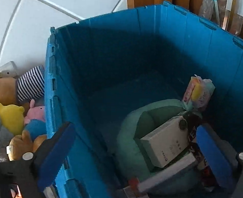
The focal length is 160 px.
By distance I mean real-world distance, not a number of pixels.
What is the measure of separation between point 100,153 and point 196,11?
899mm

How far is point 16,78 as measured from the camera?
0.59 metres

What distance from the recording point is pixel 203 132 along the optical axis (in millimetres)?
99

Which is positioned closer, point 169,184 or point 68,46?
point 169,184

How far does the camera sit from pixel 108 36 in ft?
1.57

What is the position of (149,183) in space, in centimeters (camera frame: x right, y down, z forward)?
(5.1, 16.9, 27.5)

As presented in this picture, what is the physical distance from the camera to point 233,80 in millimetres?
308

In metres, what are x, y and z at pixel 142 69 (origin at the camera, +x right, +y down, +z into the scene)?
(0.085, -0.117, 0.623)

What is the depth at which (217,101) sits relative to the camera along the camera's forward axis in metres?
0.38

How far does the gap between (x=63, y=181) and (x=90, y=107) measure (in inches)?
17.72

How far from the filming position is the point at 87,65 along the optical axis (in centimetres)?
52.4

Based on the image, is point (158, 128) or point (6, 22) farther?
point (6, 22)

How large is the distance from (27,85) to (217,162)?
643mm

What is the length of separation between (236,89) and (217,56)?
0.316ft

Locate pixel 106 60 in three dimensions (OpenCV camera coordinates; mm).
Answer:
(-55, -135, 534)

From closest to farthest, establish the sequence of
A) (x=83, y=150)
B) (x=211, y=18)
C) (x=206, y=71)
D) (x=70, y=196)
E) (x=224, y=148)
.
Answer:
(x=224, y=148), (x=70, y=196), (x=83, y=150), (x=206, y=71), (x=211, y=18)

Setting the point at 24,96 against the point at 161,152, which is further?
the point at 24,96

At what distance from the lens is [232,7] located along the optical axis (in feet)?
2.79

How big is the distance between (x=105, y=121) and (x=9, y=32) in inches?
21.09

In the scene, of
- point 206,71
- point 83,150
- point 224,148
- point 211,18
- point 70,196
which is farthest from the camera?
point 211,18

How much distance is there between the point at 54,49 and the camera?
0.979 feet

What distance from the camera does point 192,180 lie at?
11.83 inches

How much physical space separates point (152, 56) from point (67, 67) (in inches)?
14.16
